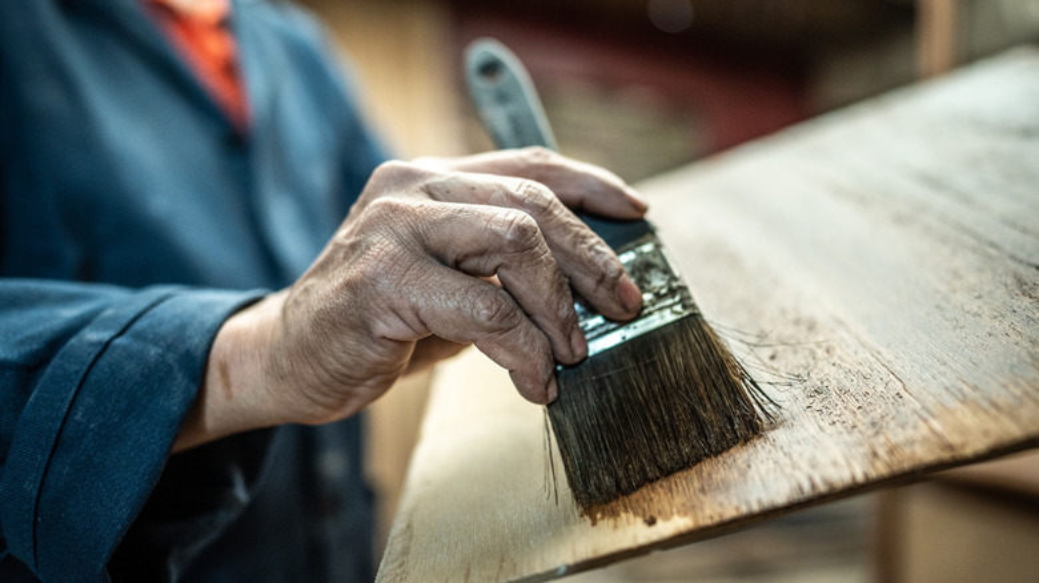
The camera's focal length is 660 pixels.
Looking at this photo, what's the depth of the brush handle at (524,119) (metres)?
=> ~0.302 metres
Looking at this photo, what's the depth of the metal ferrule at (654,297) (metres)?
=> ~0.248 metres
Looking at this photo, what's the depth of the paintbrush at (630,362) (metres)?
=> ~0.240 metres
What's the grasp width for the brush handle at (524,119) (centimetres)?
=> ~2.7 centimetres
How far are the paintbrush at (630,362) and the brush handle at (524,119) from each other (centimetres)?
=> ~12.7 centimetres
